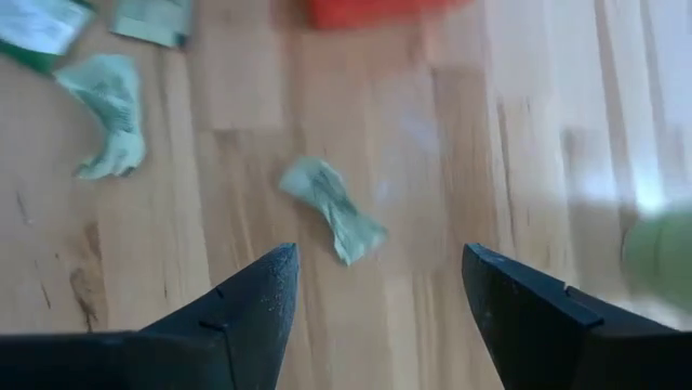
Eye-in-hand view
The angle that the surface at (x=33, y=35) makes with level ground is 3°.
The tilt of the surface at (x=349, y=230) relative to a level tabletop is 16°.
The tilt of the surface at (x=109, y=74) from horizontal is 17°.
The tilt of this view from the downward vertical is 15°.
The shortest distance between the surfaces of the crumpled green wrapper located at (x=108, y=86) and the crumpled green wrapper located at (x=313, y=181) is 0.061 m.
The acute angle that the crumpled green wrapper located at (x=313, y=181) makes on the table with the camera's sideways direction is 50°.
